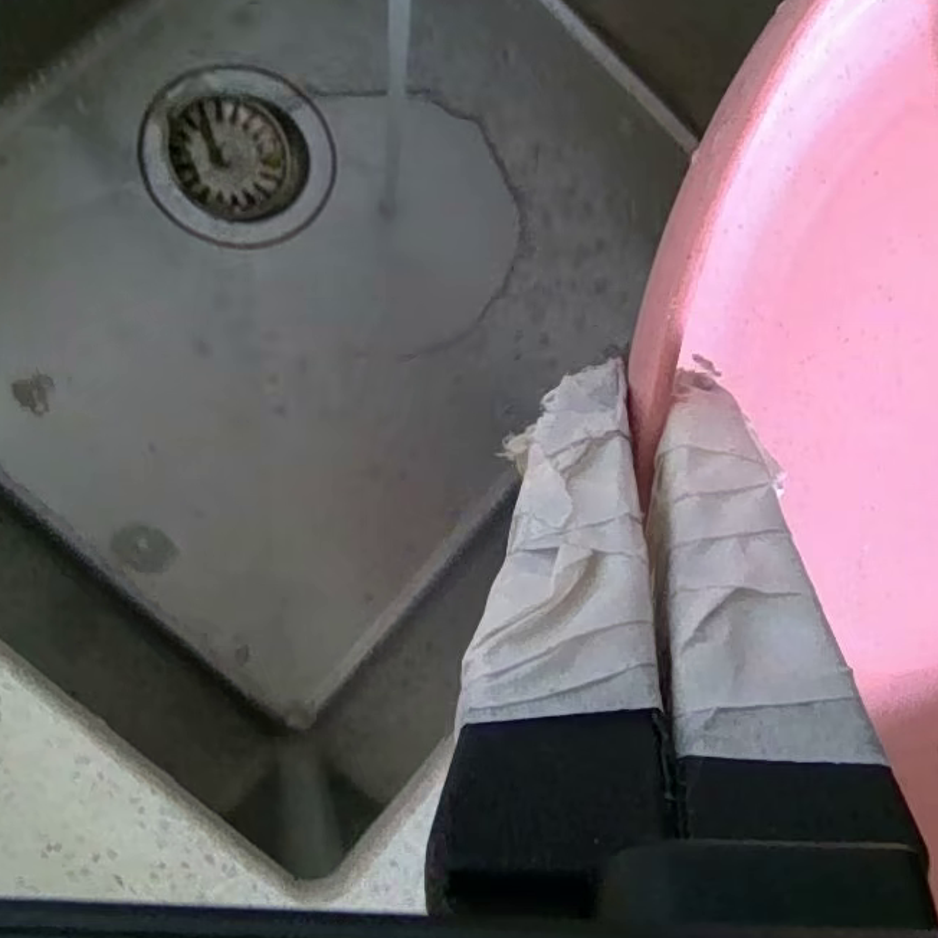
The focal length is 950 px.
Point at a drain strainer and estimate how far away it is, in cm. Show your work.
Pixel: (239, 158)
Opposite edges: (141, 156), (334, 156)
Span in the image = 334 - 141 = 193 px
Actual span ~ 11.7 cm
Distance = focal length * actual span / span in the image = 950 * 11.7 / 193 = 57.6 cm
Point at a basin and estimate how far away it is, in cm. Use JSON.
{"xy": [143, 384], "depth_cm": 55.8}
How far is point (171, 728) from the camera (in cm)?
46.4
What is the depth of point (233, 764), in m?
0.500
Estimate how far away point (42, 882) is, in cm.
31.4
